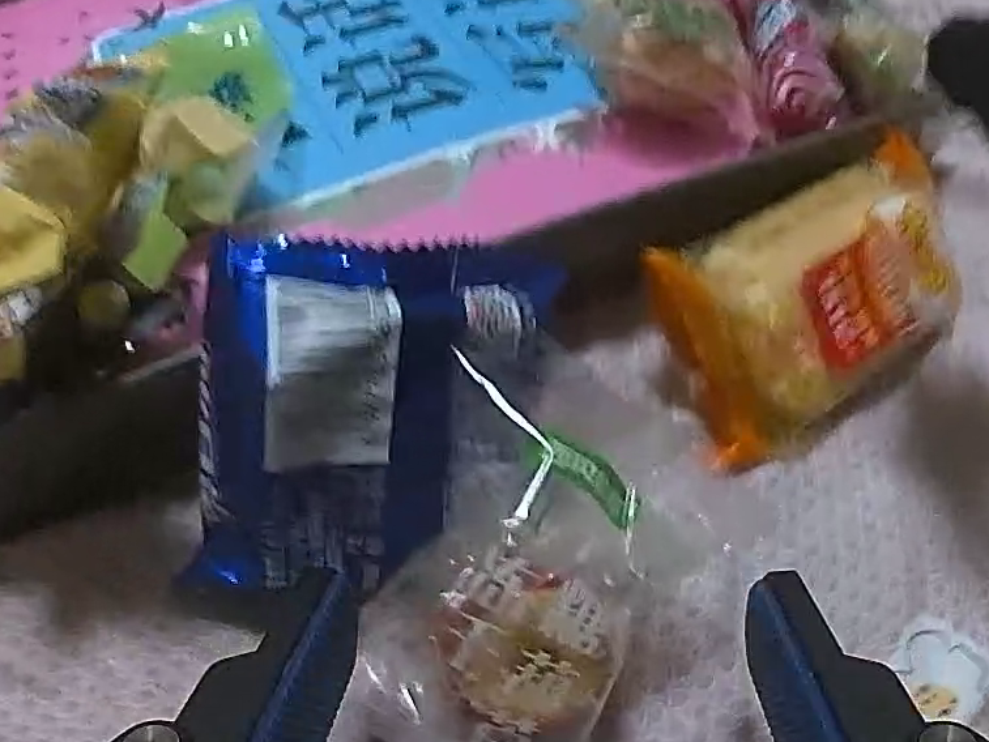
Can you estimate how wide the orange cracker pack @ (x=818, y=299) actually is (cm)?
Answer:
4.8 cm
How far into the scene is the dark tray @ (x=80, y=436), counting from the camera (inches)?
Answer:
5.1 in
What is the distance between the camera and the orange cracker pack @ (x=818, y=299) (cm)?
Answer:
17.4 cm
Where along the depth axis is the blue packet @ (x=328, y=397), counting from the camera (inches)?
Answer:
4.8 in
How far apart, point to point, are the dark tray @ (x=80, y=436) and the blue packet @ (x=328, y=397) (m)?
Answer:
0.054 m
